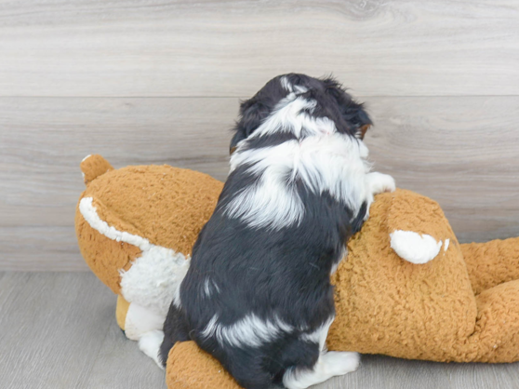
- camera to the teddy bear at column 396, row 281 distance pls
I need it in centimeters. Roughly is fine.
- 73 cm.
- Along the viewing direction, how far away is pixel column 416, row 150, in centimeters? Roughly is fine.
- 89 cm.
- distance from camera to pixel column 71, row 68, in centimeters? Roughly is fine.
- 87 cm.
